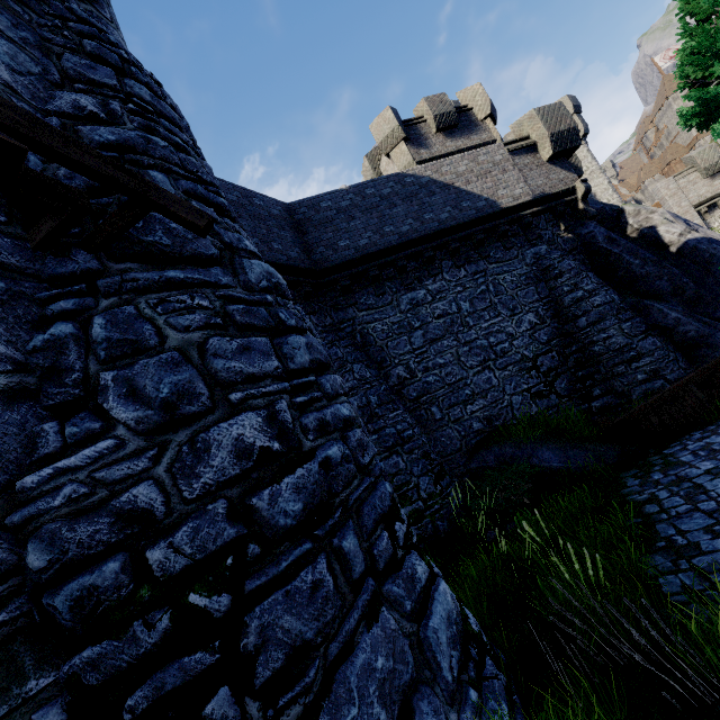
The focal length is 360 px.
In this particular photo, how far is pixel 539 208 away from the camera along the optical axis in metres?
12.8

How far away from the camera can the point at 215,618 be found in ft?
7.38

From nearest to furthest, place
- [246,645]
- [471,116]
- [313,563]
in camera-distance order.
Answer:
[246,645], [313,563], [471,116]

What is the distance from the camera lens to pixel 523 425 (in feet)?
32.1

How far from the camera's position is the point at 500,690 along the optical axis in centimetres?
332

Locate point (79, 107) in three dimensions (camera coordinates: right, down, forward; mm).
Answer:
(-3032, -2728, 3889)

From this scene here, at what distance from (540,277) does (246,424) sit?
41.3ft

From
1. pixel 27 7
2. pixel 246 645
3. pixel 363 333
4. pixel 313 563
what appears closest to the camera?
pixel 246 645

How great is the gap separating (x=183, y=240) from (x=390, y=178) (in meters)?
10.4

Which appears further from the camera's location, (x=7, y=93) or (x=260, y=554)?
(x=7, y=93)

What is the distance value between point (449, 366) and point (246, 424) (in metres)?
9.36

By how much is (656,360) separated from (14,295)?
1362 centimetres

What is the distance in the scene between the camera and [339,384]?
14.3ft

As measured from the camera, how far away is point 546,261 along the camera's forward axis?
1252 cm

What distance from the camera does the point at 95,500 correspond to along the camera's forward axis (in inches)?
84.8

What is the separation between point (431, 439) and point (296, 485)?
27.8 ft

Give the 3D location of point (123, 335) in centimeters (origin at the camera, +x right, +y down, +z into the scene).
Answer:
(-182, -19, 277)

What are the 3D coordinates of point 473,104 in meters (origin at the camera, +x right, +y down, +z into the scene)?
(5.95, -13.47, 18.95)

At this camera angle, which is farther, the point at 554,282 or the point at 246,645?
the point at 554,282

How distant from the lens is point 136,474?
2.31 m

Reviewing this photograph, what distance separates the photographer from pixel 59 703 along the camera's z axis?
1.91m

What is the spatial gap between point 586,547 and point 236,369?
542 centimetres

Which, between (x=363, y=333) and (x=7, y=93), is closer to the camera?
(x=7, y=93)
